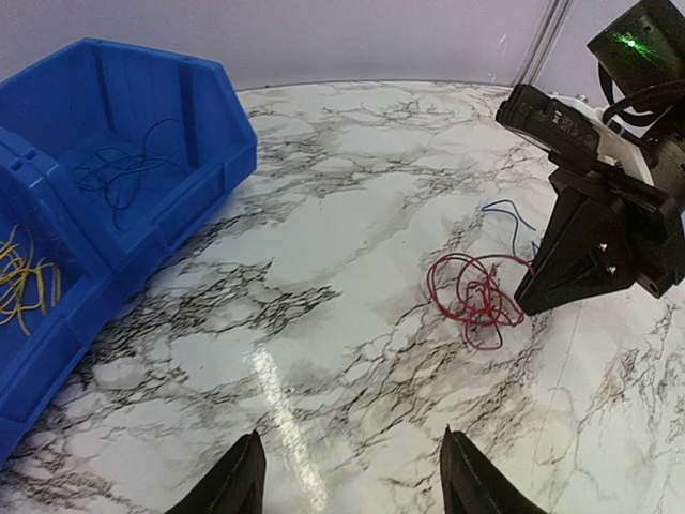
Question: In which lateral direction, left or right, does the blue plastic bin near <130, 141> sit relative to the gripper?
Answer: left

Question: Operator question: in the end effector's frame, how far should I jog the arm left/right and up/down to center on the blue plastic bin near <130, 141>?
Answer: 23.5 cm left, 7.2 cm up

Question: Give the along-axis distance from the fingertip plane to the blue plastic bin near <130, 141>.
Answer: approx. 28.3 cm

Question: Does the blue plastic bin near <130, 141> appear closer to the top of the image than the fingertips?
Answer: yes

